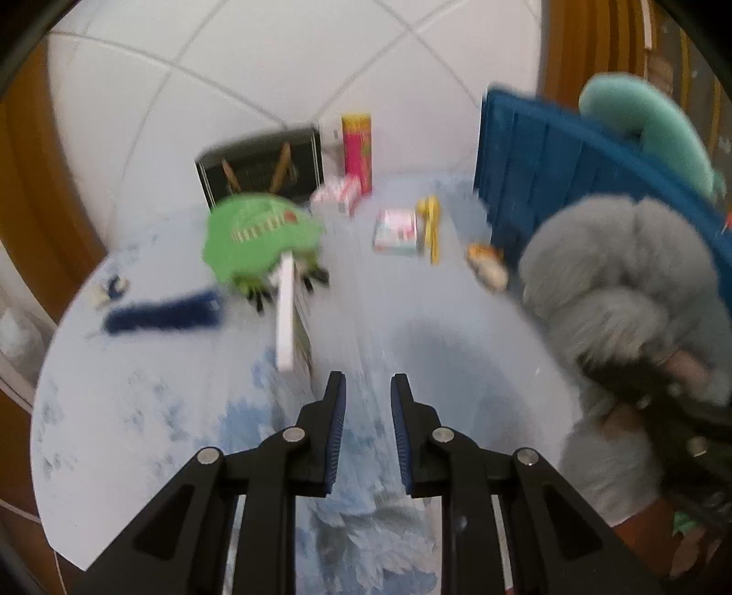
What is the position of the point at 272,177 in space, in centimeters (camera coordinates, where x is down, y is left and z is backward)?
(-29.3, 20.5, -55.0)

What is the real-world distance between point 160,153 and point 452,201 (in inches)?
31.24

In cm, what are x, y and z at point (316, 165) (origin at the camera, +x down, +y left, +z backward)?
(-32.5, 10.9, -56.9)

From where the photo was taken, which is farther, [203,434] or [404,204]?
[404,204]

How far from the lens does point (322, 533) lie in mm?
218

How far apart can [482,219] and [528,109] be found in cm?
34.1

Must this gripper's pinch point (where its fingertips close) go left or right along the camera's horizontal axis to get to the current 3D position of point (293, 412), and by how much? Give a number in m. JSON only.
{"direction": "left", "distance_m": 0.084}

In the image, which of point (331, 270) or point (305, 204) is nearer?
point (331, 270)

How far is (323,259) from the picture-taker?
1.609 feet

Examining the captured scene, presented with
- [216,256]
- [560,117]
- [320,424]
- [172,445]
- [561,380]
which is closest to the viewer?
[320,424]

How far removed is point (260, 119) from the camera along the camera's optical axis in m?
0.56

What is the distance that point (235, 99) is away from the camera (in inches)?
19.48

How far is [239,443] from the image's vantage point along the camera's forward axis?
282 millimetres

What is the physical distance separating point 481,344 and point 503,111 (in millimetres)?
336

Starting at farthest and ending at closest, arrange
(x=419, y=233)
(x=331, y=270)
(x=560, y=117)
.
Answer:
(x=419, y=233)
(x=331, y=270)
(x=560, y=117)

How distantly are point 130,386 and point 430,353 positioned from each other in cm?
46.7

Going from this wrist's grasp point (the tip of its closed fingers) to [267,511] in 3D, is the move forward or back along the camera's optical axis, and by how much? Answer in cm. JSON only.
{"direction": "back", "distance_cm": 8.5}

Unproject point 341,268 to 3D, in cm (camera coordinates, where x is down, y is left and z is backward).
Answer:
(-6.9, 4.0, -47.2)

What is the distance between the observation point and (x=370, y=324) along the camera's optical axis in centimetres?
39.3

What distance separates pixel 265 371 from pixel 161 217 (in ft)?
2.23

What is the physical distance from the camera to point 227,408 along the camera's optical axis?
0.31 metres

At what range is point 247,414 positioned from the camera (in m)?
0.31

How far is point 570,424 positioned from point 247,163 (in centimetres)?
73.6

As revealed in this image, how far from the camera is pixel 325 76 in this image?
510mm

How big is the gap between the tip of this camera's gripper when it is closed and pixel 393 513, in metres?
0.20

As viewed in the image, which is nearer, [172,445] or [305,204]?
[172,445]

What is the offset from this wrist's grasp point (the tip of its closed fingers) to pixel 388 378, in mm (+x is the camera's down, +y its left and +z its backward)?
(49, -29, -207)
